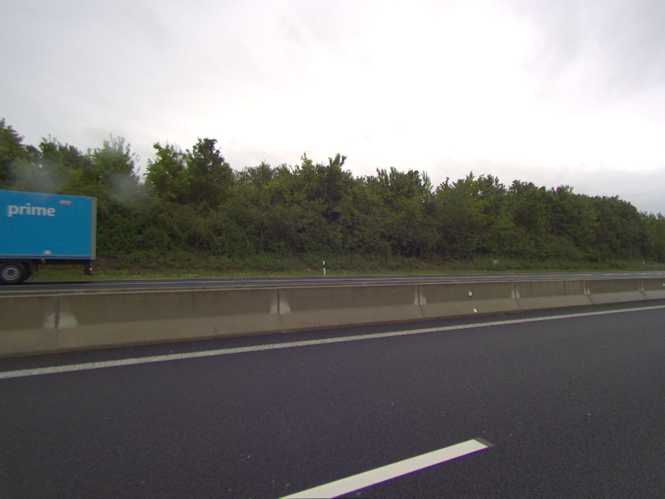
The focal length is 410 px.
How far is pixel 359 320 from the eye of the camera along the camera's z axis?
847 centimetres

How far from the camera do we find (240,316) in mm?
7303

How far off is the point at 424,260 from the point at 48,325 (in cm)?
3893

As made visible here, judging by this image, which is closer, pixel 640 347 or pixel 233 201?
pixel 640 347

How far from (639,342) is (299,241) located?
29.1 meters

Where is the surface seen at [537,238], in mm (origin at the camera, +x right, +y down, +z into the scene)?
(28558, -1488, 57064)

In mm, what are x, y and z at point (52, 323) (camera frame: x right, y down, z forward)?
(-4106, 1042, 5971)

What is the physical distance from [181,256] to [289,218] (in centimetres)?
962

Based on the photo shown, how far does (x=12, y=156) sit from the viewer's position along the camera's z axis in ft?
89.0

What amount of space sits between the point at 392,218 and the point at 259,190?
526 inches

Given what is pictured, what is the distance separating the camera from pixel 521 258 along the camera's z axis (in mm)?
52438

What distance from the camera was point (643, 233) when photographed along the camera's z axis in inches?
3139

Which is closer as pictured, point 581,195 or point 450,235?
point 450,235

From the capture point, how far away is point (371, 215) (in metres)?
40.4

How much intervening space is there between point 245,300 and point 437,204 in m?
45.5

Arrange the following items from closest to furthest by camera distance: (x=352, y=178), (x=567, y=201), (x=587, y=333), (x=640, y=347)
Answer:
(x=640, y=347)
(x=587, y=333)
(x=352, y=178)
(x=567, y=201)

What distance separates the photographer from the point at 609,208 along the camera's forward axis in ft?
238

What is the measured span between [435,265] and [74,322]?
38.9m

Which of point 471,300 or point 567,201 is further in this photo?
point 567,201

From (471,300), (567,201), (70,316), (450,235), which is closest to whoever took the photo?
(70,316)

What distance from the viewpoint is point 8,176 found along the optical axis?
2732 cm

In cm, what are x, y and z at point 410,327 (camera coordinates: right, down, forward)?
(153, 147, 807)

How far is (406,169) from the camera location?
49.6 m
